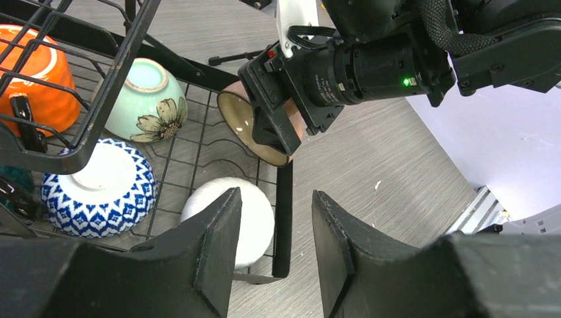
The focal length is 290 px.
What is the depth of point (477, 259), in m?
0.03
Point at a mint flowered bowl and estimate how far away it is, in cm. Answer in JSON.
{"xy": [149, 112], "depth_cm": 35.0}
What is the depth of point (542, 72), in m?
0.17
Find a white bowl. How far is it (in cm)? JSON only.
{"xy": [258, 215], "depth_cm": 33.5}
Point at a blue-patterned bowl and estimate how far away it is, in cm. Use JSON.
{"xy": [100, 199], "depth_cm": 28.2}
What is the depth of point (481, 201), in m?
0.68
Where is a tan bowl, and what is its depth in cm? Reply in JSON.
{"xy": [227, 101], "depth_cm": 38.4}
